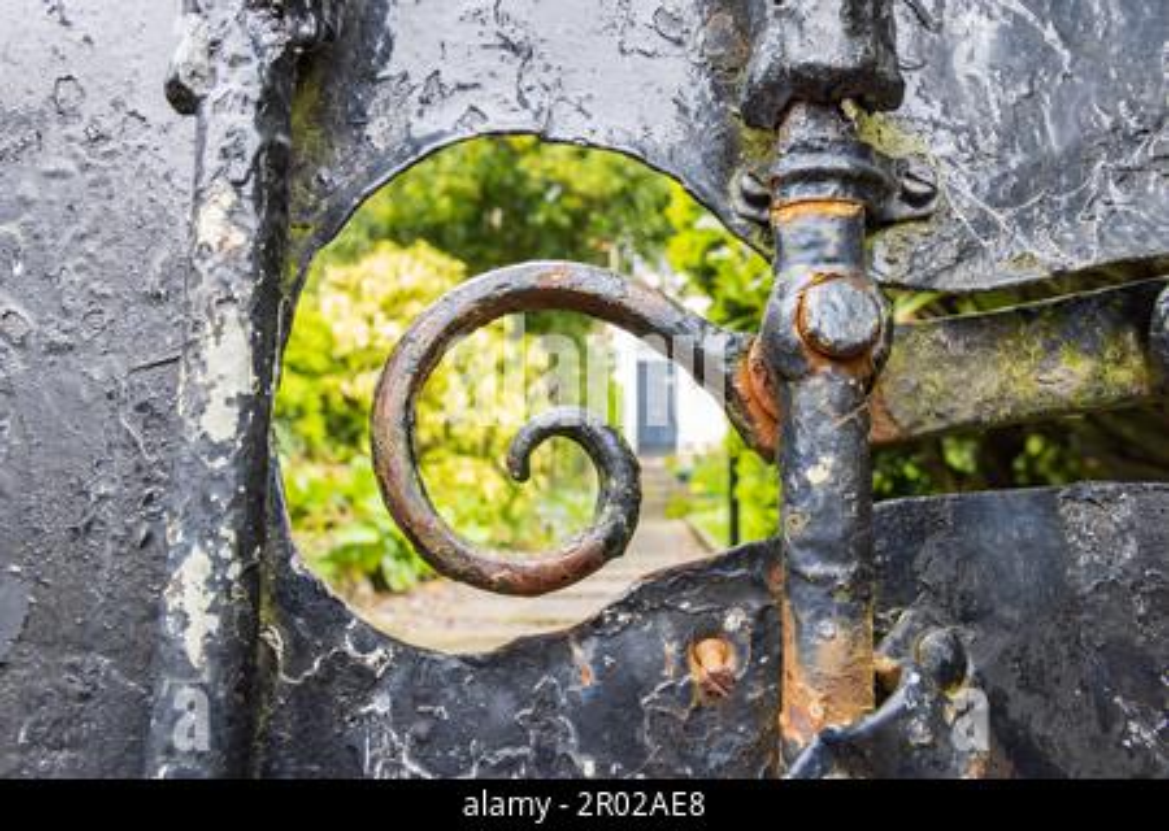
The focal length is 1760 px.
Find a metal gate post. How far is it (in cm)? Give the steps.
Position in the image: (822, 419)
Edges: (822, 107), (822, 731)
Span in pixels = 731 - 107 = 624 px
Physical span ≈ 17.3 cm
Distance from the camera = focal length · physical span / span in pixels = 1760 · 17.3 / 624 = 48.8 cm
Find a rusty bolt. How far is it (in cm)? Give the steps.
Position in the image: (840, 318)
Edges: (801, 302), (879, 336)
Span in pixels = √((879 - 801)² + (336 - 302)²) = 85 px
Physical span ≈ 2.3 cm
Distance from the camera = focal length · physical span / span in pixels = 1760 · 2.3 / 85 = 47.6 cm
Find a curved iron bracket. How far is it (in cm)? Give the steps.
Position in the image: (565, 421)
Edges: (403, 531), (668, 299)
Span in pixels = √((668 - 403)² + (531 - 299)²) = 352 px
Physical span ≈ 10.6 cm
Distance from the camera = focal length · physical span / span in pixels = 1760 · 10.6 / 352 = 53.0 cm
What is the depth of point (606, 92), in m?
0.562
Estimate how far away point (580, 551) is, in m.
0.526
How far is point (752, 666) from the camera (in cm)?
53.8
